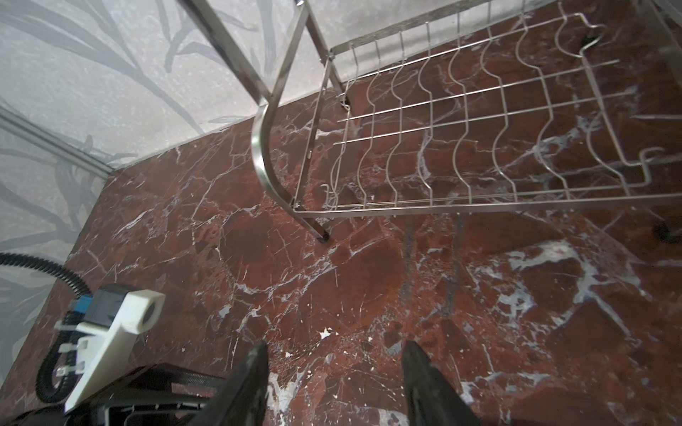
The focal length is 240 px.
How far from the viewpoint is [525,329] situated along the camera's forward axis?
205mm

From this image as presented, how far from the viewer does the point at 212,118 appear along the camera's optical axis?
0.572 meters

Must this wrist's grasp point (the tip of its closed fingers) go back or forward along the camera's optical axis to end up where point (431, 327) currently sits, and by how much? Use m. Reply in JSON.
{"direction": "forward", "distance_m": 0.138}

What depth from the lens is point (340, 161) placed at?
363 millimetres

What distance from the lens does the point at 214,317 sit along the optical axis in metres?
0.340

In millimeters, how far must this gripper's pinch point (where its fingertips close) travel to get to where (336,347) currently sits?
185

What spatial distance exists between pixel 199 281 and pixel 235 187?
16.2 centimetres

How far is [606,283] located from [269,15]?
1.730ft

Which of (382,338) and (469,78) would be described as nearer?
(382,338)

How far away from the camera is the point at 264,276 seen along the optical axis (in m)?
0.335

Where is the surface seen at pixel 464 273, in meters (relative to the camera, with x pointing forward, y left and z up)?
(0.240, -0.133, -0.055)

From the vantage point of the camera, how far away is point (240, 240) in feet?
1.250

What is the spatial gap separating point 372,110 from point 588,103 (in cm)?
25.0

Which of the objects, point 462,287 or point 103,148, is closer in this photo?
point 462,287

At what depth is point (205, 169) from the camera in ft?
1.667

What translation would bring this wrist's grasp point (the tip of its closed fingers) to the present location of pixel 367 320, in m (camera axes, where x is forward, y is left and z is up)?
(0.164, -0.039, -0.056)

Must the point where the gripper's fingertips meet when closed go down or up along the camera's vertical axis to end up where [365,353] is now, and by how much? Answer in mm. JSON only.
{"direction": "down", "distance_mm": 82}

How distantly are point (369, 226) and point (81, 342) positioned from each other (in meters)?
0.292

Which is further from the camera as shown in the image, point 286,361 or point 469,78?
point 469,78

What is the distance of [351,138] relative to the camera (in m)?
0.377

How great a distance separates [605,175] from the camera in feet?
0.744

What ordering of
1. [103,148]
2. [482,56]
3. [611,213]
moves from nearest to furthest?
[611,213], [482,56], [103,148]

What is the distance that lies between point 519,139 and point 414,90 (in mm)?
160

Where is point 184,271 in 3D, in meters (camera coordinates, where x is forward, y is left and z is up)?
(0.402, 0.246, -0.088)

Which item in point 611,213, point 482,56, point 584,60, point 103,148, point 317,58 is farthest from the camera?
point 103,148

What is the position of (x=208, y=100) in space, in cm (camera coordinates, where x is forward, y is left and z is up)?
(53.1, 27.3, 23.7)

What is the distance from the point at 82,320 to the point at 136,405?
9.0 centimetres
